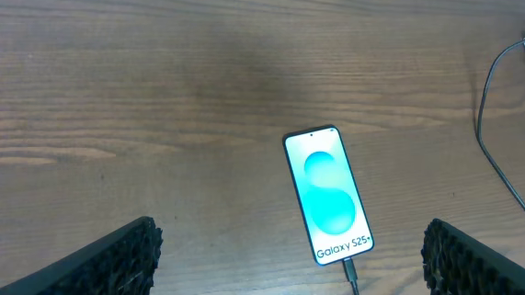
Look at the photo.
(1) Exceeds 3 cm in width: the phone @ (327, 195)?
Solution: yes
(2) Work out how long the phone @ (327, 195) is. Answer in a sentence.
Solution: Measured end to end, the phone @ (327, 195) is approximately 15.9 cm.
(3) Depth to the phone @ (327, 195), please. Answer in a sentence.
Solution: The phone @ (327, 195) has a depth from the camera of 36.5 cm.
